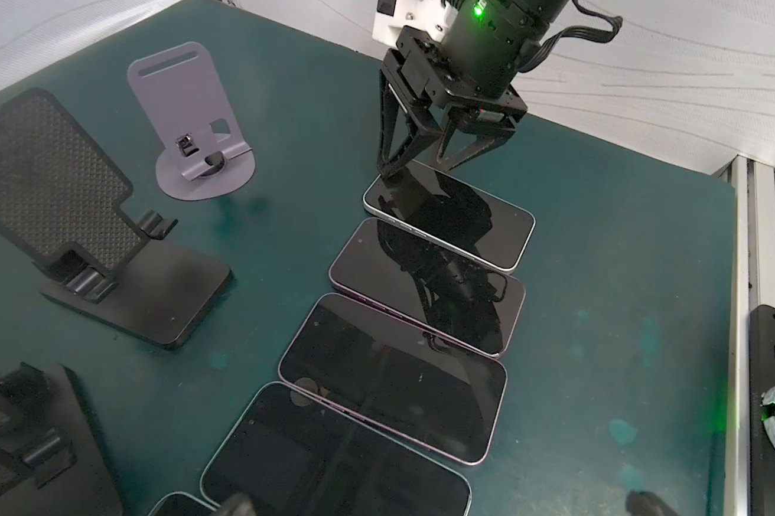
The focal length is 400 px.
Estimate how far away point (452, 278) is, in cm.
32.3
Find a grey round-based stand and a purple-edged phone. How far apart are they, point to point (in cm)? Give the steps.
Grey round-based stand: at (208, 186), depth ≈ 35.1 cm
Purple-edged phone: at (366, 361), depth ≈ 27.6 cm
Difference across the image ≈ 20.2 cm
Depth difference = 35.1 - 27.6 = 7.5 cm
Distance = √(difference across the image² + depth difference²) = √(20.2² + 7.5²) = 21.5 cm
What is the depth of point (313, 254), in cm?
32.6
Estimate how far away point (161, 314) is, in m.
0.278
